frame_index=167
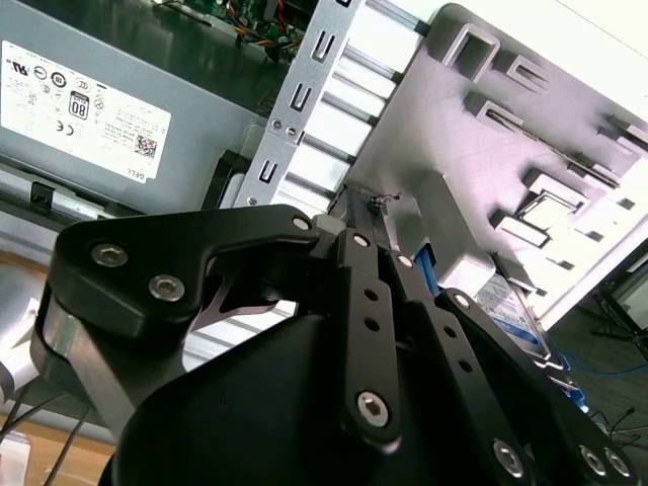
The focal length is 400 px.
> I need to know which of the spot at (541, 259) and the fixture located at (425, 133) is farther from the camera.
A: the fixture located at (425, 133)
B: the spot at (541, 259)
B: the spot at (541, 259)
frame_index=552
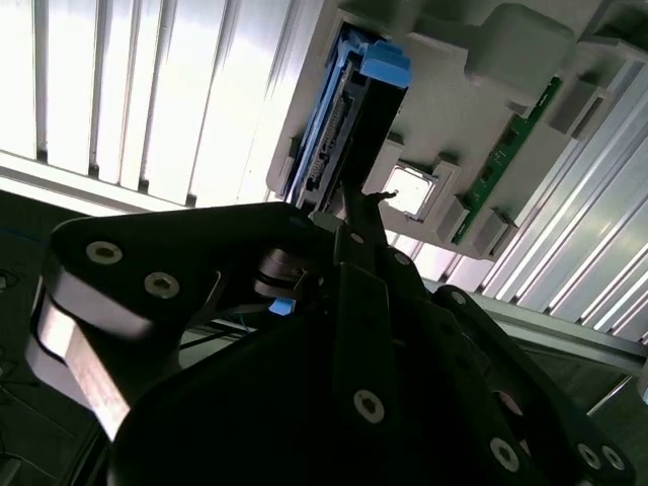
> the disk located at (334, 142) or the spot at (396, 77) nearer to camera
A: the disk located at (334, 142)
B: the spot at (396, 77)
B: the spot at (396, 77)
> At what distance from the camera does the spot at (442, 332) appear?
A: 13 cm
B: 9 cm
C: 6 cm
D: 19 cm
B: 9 cm
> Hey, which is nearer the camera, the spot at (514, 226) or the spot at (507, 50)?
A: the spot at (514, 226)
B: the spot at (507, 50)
B: the spot at (507, 50)
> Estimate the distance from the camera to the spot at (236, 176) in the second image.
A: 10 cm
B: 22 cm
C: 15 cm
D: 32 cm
D: 32 cm
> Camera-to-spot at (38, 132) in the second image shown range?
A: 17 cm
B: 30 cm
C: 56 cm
B: 30 cm
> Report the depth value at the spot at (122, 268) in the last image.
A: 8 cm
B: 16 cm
A: 8 cm
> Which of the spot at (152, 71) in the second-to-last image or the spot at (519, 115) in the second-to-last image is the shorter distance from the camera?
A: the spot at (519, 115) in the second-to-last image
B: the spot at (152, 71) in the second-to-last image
B: the spot at (152, 71) in the second-to-last image
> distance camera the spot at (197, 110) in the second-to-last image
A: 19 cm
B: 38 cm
A: 19 cm
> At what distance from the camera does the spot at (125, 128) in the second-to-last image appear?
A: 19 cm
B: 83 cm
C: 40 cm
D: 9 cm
A: 19 cm
